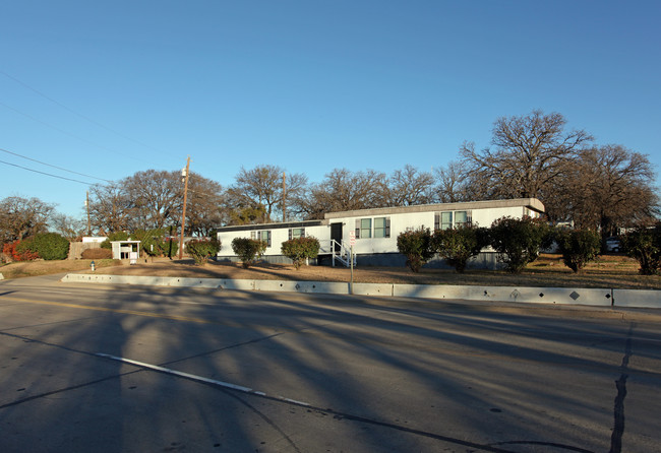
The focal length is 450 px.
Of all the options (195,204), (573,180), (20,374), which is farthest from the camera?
(195,204)

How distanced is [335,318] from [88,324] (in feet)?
20.8

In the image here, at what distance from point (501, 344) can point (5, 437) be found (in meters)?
7.64

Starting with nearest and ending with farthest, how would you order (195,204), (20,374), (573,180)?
(20,374) → (573,180) → (195,204)

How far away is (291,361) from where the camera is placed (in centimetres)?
736

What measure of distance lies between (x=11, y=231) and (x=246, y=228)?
44.2 m

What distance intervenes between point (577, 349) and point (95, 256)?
53.8m

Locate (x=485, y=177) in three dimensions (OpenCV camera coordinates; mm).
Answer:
(14261, -4535, 41281)

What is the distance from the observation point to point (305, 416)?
16.0ft

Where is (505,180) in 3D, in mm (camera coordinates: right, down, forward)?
(15716, -4145, 40219)

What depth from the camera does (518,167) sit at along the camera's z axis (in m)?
40.0

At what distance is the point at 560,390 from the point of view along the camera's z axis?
18.7 ft

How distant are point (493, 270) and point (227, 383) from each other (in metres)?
20.8

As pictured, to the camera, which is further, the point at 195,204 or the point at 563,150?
the point at 195,204

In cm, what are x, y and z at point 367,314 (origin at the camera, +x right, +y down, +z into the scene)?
(108, 257, 1310)

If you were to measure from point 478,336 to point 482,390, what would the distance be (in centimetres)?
385

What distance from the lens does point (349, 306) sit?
15.4 metres

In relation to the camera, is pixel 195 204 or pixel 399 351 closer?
pixel 399 351

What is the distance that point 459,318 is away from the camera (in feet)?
39.9

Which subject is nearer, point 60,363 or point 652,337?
point 60,363

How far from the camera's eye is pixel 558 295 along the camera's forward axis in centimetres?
1439

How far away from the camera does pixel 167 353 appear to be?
802 cm

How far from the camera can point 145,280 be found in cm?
2822
